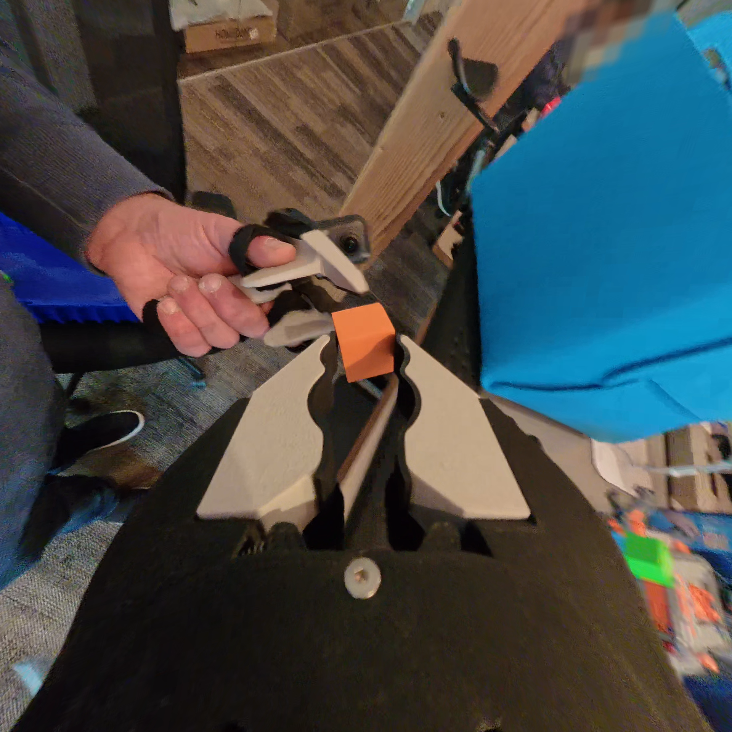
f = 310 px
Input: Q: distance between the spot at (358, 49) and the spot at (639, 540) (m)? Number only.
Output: 3.738
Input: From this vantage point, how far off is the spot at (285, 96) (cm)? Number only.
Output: 203.0
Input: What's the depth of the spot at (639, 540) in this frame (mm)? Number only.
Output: 267
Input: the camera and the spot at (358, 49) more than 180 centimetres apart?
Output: yes
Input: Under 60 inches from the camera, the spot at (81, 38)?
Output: yes
